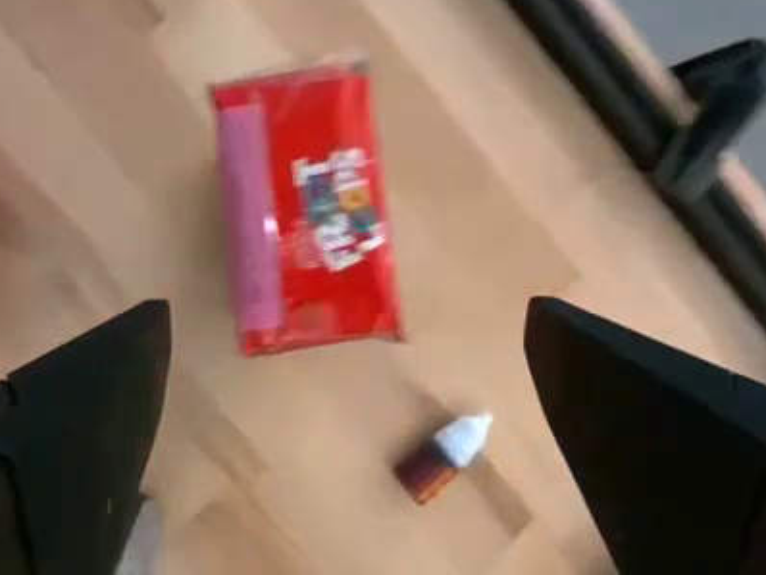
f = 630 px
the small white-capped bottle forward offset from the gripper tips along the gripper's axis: 4.7 in
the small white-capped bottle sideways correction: 1.8 in to the right
